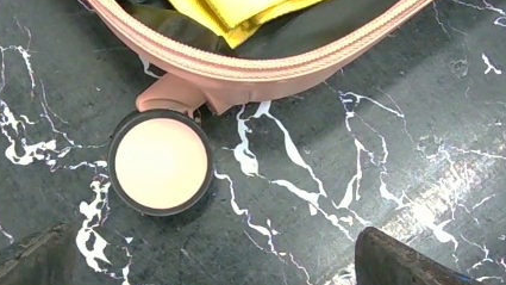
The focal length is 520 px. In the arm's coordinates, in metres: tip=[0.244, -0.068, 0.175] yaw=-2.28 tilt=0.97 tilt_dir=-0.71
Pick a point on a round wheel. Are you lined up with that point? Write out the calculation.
Round wheel: pixel (161, 148)
Going straight down, the gripper lands at: (215, 229)
Error right in the image ≈ -0.027 m
Error up in the image ≈ 0.041 m
Image right, in the arm's axes = (cos(yaw), sin(yaw)) = (cos(-2.28), sin(-2.28)) = (-0.651, -0.759)
Image up, in the arm's axes = (-sin(yaw), cos(yaw)) = (0.759, -0.651)
Move = error right × image right + error up × image up = -0.027 × (-0.651, -0.759) + 0.041 × (0.759, -0.651) = (0.049, -0.006) m
Goal = tip + move = (0.244, -0.068) + (0.049, -0.006) = (0.293, -0.074) m
Length of the move = √(0.049² + (-0.006)²) = 0.049 m
Lined up (within 0.02 m)? 0.049 ≥ 0.02, so no
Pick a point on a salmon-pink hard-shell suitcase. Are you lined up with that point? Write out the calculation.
Salmon-pink hard-shell suitcase: pixel (217, 79)
Going straight down, the gripper lands at: (215, 229)
Error right in the image ≈ 0.001 m
Error up in the image ≈ 0.060 m
Image right, in the arm's axes = (cos(yaw), sin(yaw)) = (cos(-2.28), sin(-2.28)) = (-0.651, -0.759)
Image up, in the arm's axes = (-sin(yaw), cos(yaw)) = (0.759, -0.651)
Move = error right × image right + error up × image up = 0.001 × (-0.651, -0.759) + 0.060 × (0.759, -0.651) = (0.045, -0.040) m
Goal = tip + move = (0.244, -0.068) + (0.045, -0.040) = (0.289, -0.108) m
Length of the move = √(0.045² + (-0.040)²) = 0.060 m
Lined up (within 0.02 m)? 0.060 ≥ 0.02, so no
